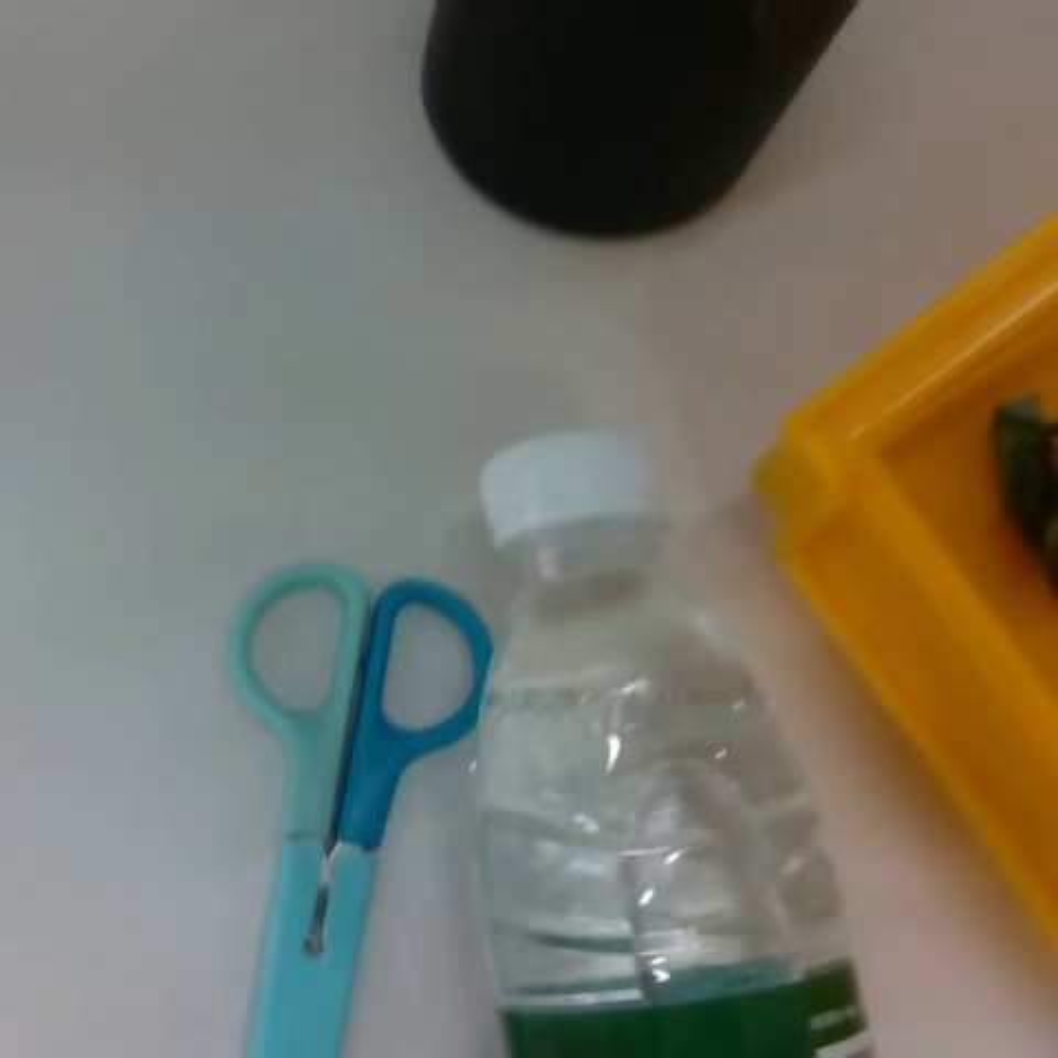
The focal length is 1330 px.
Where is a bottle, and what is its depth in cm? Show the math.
Pixel: (600, 115)
Endpoints: (428, 117), (776, 117)
Span in pixels = 776 − 428 = 348 px
Physical span ≈ 7.4 cm
Depth = focal length × physical span / span in pixels = 1330 × 7.4 / 348 = 28.3 cm
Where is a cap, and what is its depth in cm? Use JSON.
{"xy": [585, 474], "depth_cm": 24.7}
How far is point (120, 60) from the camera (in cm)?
30.1
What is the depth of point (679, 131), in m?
0.260
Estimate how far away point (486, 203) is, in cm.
29.7
